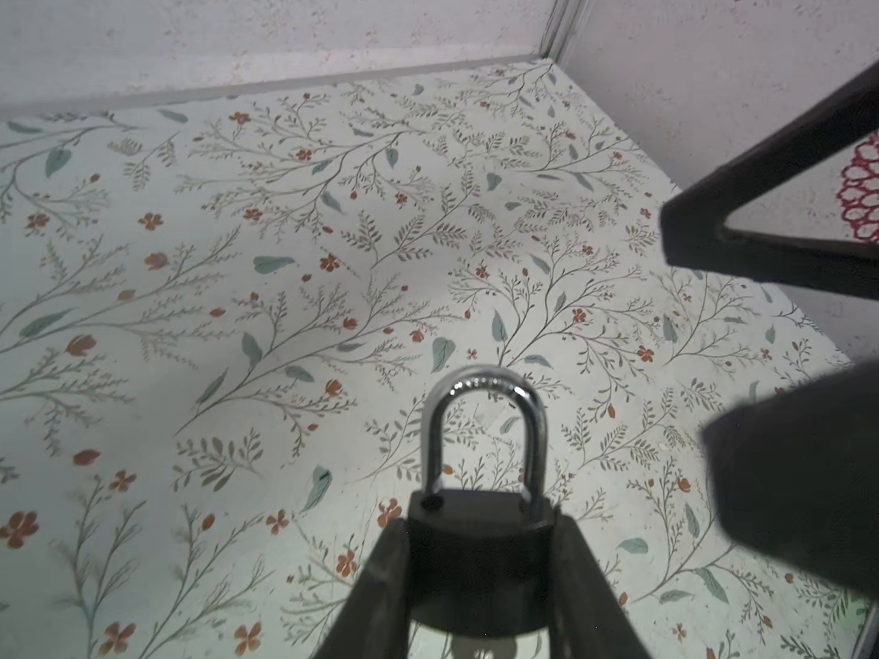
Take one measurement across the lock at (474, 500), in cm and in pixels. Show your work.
Real size: about 3.2 cm
Opposite edges: (411, 496), (551, 507)
Size in pixels = sqrt((551 - 411)^2 + (507 - 496)^2) = 140 px
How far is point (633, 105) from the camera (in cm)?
65.7
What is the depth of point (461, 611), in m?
0.087
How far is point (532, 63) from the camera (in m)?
0.659
